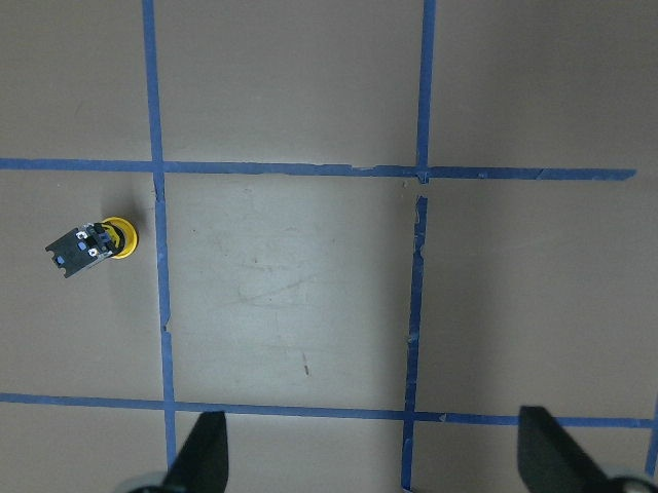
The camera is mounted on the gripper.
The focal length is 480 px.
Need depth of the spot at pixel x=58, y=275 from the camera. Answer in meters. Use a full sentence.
The distance from the camera to the spot at pixel x=58, y=275 is 0.459 meters.
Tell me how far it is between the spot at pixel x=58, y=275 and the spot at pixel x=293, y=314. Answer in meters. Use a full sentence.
The spot at pixel x=58, y=275 and the spot at pixel x=293, y=314 are 0.231 meters apart.
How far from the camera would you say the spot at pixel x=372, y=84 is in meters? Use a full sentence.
From the lens, the spot at pixel x=372, y=84 is about 0.411 meters away.
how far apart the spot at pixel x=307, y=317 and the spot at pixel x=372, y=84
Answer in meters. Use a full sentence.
The spot at pixel x=372, y=84 lies at a distance from the spot at pixel x=307, y=317 of about 0.221 meters.
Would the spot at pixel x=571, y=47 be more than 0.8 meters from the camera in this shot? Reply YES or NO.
NO
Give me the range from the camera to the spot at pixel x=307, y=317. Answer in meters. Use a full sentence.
From the look of it, the spot at pixel x=307, y=317 is 0.455 meters from the camera.
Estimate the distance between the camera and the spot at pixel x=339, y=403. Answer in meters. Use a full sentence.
The image puts the spot at pixel x=339, y=403 at a depth of 0.471 meters.
